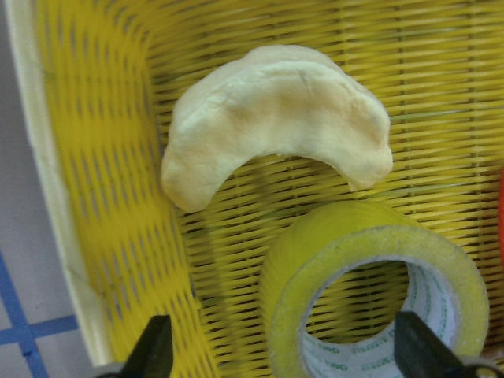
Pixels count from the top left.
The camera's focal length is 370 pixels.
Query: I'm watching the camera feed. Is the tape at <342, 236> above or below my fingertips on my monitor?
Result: above
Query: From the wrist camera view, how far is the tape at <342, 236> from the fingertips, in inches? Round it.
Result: 2
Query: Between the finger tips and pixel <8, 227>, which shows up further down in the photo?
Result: the finger tips
